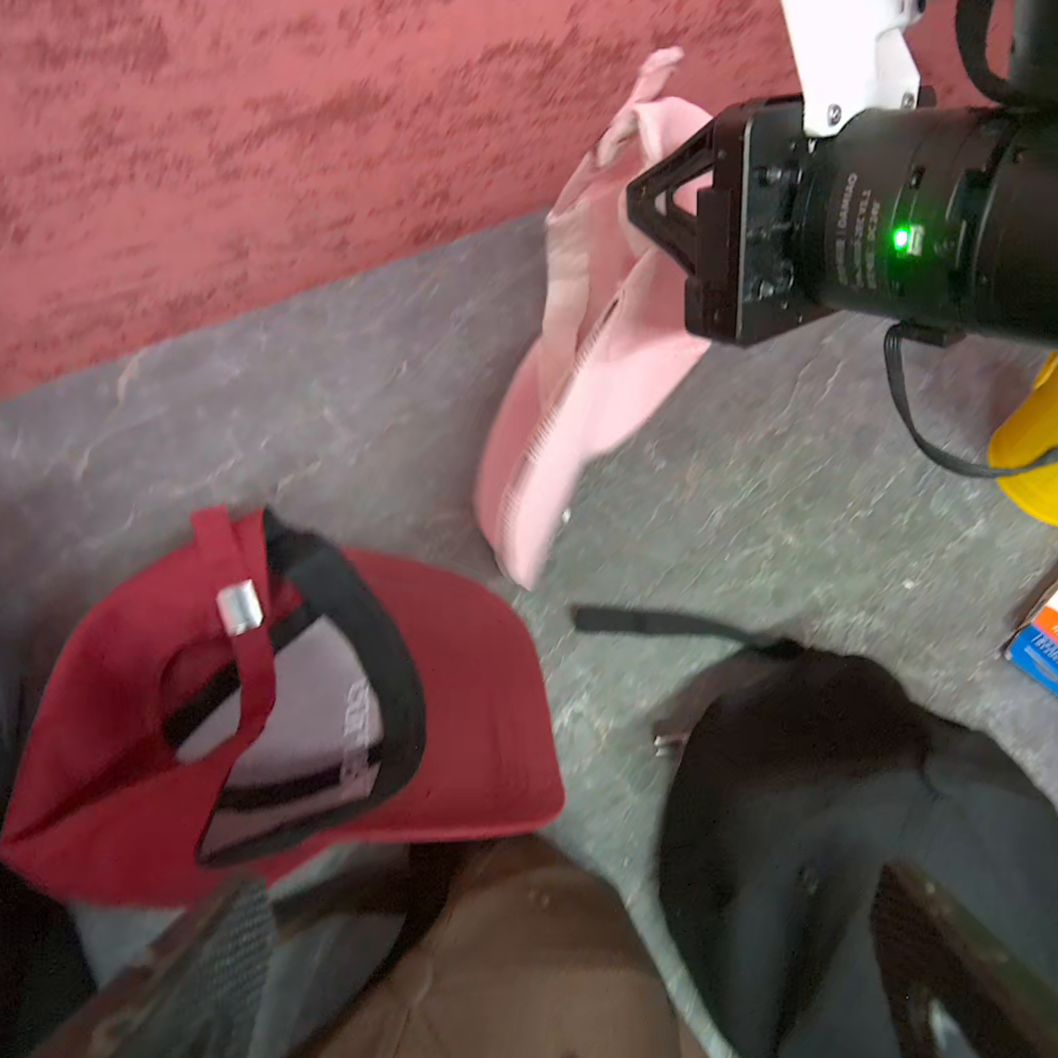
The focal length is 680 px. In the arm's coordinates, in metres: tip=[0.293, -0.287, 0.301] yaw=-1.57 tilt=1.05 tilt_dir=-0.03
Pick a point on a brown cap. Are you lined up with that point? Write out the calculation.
Brown cap: at (521, 1018)
Going straight down, the gripper lands at: (544, 953)
Gap right in the image ≈ -0.008 m
Gap up in the image ≈ -0.018 m
Image right, in the arm's axes = (cos(yaw), sin(yaw)) = (cos(-1.57), sin(-1.57)) = (0.001, -1.000)
Image up, in the arm's axes = (-sin(yaw), cos(yaw)) = (1.000, 0.001)
Move = gap right × image right + gap up × image up = -0.008 × (0.001, -1.000) + (-0.018) × (1.000, 0.001) = (-0.018, 0.008) m
Goal = tip + move = (0.293, -0.287) + (-0.018, 0.008) = (0.275, -0.279) m
Length of the move = √((-0.018)² + 0.008²) = 0.01970 m
Lined up (within 0.02 m)? 0.01970 < 0.02, so yes
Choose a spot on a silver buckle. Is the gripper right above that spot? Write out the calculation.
Silver buckle: at (240, 613)
Going straight down, the gripper lands at: (544, 953)
Gap right in the image ≈ -0.160 m
Gap up in the image ≈ 0.142 m
Image right, in the arm's axes = (cos(yaw), sin(yaw)) = (cos(-1.57), sin(-1.57)) = (0.001, -1.000)
Image up, in the arm's axes = (-sin(yaw), cos(yaw)) = (1.000, 0.001)
Move = gap right × image right + gap up × image up = -0.160 × (0.001, -1.000) + 0.142 × (1.000, 0.001) = (0.142, 0.160) m
Goal = tip + move = (0.293, -0.287) + (0.142, 0.160) = (0.435, -0.127) m
Length of the move = √(0.142² + 0.160²) = 0.214 m
Lined up (within 0.02 m)? 0.214 ≥ 0.02, so no
